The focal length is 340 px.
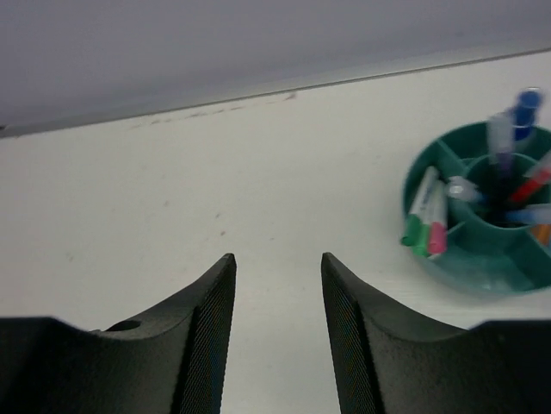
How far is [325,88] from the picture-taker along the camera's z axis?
470mm

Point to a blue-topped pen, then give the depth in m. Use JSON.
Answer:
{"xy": [520, 108], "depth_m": 0.235}

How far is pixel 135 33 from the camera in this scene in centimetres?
45.3

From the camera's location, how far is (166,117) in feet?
1.77

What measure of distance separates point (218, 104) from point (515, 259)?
429mm

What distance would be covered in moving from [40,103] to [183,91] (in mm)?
301

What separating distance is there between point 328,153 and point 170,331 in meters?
0.39

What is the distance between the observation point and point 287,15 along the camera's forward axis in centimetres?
41.4

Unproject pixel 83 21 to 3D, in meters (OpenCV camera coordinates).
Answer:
(-0.262, -0.251, 0.441)

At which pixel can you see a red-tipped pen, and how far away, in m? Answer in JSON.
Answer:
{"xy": [535, 185], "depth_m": 0.249}

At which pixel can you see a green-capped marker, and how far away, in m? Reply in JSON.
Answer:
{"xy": [420, 207], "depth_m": 0.288}

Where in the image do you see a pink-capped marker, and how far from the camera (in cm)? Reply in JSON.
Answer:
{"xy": [439, 216], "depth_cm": 28.3}

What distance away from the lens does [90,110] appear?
0.62 meters

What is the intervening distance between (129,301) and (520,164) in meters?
0.47

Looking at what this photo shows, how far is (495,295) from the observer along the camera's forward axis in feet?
1.10

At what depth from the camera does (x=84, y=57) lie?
0.50m

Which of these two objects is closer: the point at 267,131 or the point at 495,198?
the point at 495,198

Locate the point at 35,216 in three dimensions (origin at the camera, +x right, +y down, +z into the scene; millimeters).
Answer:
(-415, 8, 563)

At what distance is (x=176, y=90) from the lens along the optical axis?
55.8 centimetres

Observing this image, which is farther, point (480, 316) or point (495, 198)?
point (480, 316)
